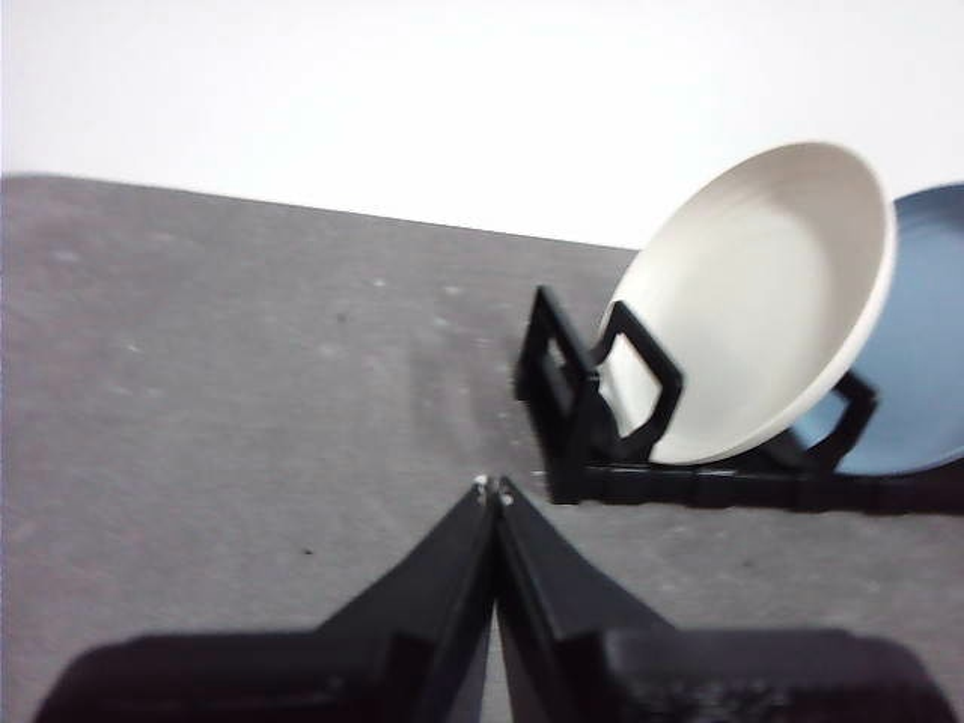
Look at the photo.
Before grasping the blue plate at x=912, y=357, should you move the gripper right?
Yes.
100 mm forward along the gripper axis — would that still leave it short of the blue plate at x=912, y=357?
Yes.
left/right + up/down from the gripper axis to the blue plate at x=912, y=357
258 mm right, then 74 mm down.
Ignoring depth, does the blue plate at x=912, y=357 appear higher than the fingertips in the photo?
Yes.
